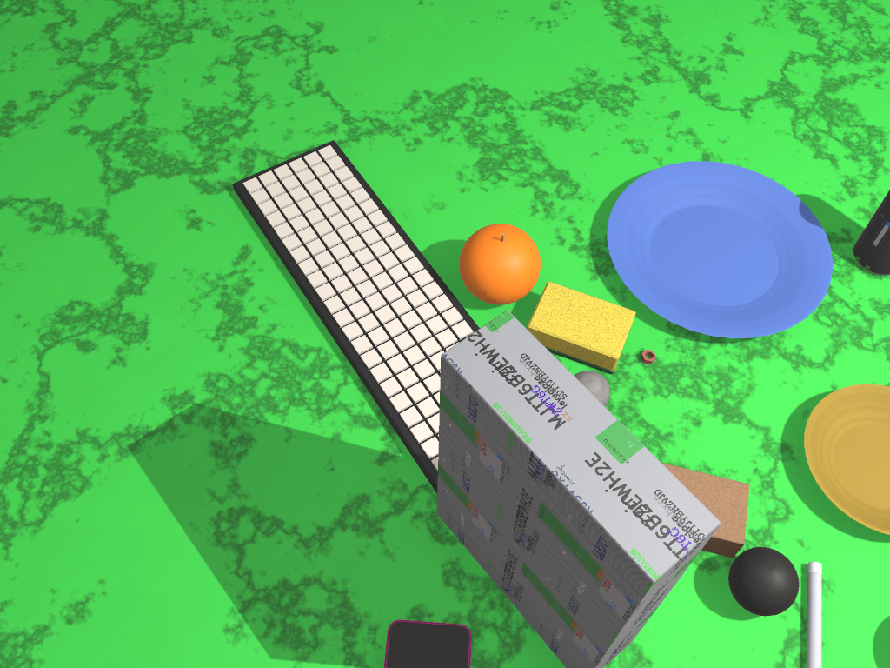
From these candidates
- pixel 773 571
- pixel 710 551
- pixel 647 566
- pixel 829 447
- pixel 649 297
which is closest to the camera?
pixel 647 566

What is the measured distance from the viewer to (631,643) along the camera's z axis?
2.529 ft

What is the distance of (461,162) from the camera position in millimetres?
1063

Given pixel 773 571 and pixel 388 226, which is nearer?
pixel 773 571

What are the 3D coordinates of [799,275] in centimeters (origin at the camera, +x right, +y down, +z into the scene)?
(37.8, -6.3, 96.9)

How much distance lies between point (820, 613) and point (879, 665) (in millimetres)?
61

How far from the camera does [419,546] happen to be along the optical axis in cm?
81.3

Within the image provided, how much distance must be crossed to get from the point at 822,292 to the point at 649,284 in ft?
0.58

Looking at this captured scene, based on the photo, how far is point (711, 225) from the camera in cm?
101.3

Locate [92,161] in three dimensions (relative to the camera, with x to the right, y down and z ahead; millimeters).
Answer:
(-409, -200, 1054)

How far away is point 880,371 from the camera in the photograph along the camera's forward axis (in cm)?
91.9

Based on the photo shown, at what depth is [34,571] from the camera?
795 millimetres

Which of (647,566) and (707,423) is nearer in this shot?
(647,566)

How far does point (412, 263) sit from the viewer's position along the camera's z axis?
96.1 cm

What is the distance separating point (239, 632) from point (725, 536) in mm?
424

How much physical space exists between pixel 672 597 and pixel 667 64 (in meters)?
0.69

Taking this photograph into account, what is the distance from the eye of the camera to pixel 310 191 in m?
1.01
